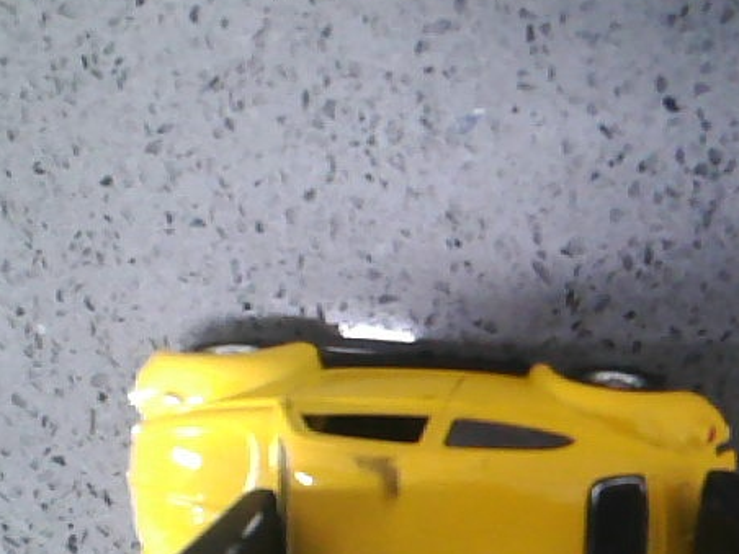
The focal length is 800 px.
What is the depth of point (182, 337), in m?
0.155
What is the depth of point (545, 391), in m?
0.126
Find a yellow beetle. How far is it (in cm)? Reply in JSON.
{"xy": [488, 522], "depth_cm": 10.7}
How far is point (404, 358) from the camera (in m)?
0.150
